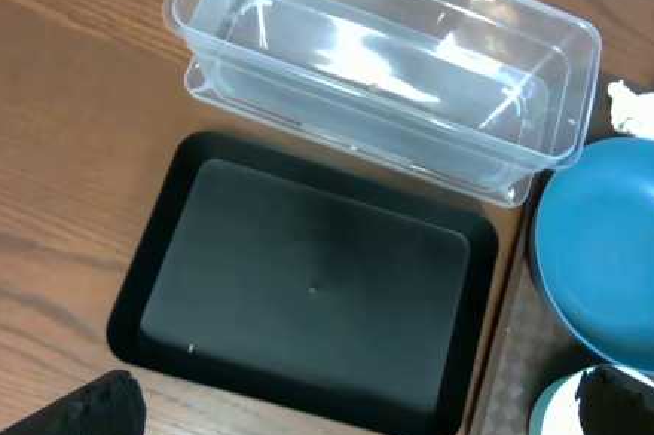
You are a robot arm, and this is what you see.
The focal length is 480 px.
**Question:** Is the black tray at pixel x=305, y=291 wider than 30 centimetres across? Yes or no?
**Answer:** no

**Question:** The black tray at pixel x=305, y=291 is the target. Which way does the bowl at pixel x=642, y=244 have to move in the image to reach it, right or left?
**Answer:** left

